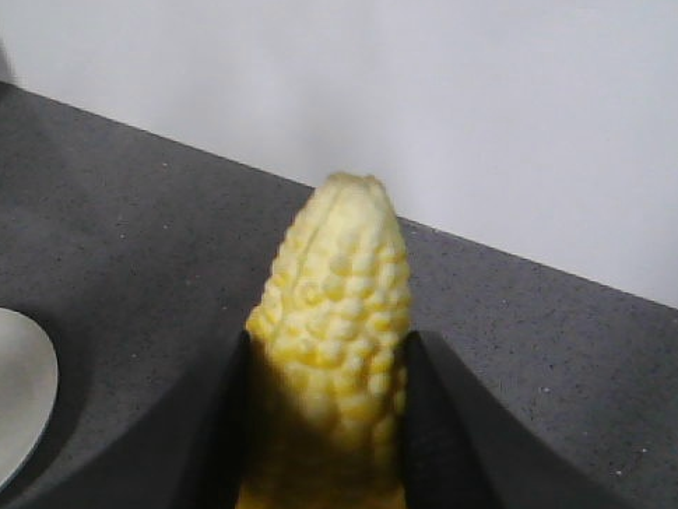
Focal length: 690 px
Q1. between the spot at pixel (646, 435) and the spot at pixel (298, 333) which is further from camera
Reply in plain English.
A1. The spot at pixel (646, 435) lies farther out.

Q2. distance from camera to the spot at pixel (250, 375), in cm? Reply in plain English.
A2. Close to 11.0 centimeters.

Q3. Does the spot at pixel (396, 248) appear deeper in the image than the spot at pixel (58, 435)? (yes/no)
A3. no

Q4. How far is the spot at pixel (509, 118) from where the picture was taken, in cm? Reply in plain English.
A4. Around 51.7 centimeters.

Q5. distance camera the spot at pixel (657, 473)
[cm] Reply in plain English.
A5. About 48.7 centimeters from the camera.

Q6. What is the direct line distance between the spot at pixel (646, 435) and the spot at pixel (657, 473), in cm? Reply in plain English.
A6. About 2.7 centimeters, straight-line.

